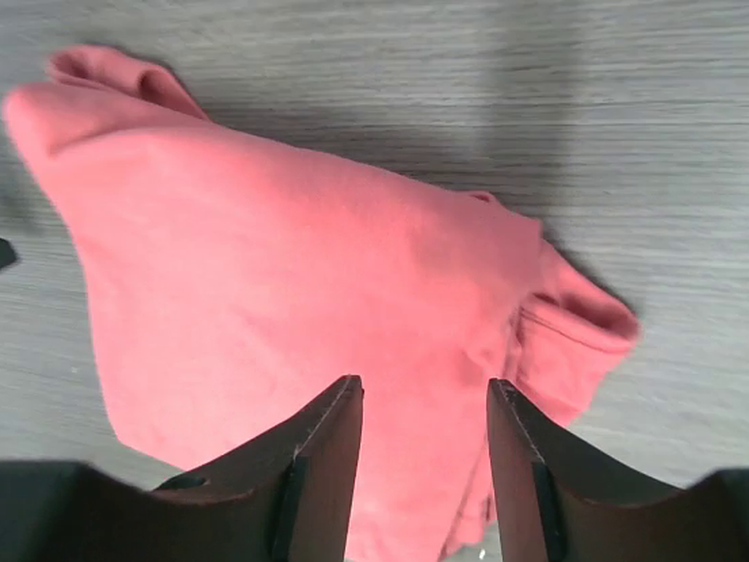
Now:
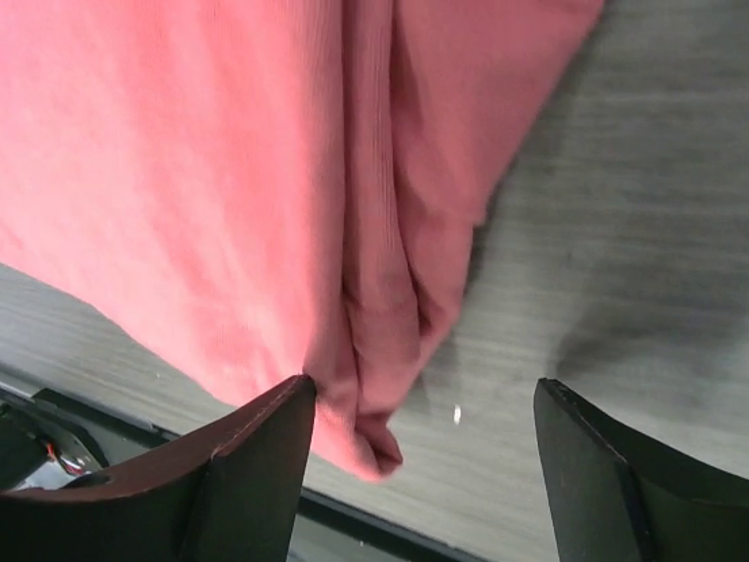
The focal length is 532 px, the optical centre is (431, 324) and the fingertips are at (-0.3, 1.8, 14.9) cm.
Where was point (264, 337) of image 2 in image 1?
[376, 518]
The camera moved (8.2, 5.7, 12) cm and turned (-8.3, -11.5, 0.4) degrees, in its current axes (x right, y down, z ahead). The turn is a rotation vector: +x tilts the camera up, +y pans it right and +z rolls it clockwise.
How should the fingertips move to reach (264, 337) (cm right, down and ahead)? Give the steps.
Same point in image 1: (376, 518)
Lens distortion: small
With the camera's turn undone = (376, 518) rotated by (8.3, 11.5, -0.4) degrees = (484, 434)
Parallax in x = 484 - 264 = 220 px
Pixels from centre = 484 - 431 = 53 px
Depth = (focal length * move right - pixels from centre * move ahead) / parallax = (532 * 8.2 - 53 * 12) / 220 = (4362.4 - 636) / 220 = 3726.4 / 220 = 16.9 cm
Right of the camera = (x - centre x) * depth / focal length = (264 - 431) * 16.9 / 532 = -5.3 cm
Down from the camera = (y - centre y) * depth / focal length = (337 - 324) * 16.9 / 532 = 0.4 cm
From the fingertips = (right, down, depth) - fingertips = (-5.3, 0.4, 16.9) - (-0.3, 1.8, 14.9) = (-5.0, -1.4, 2.0) cm
Between the fingers? no
